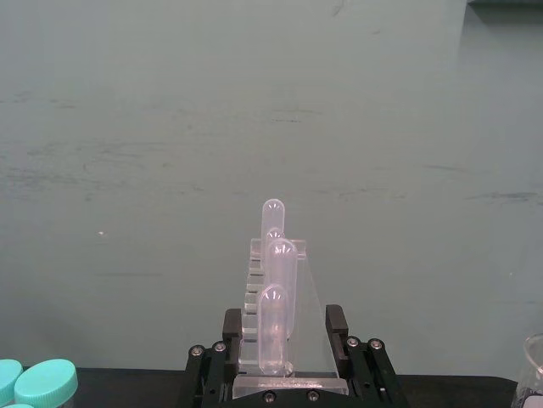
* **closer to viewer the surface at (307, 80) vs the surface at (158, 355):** the surface at (307, 80)
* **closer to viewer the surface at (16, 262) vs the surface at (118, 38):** the surface at (118, 38)
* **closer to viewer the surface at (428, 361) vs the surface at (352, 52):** the surface at (352, 52)
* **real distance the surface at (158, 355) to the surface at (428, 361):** 59 cm
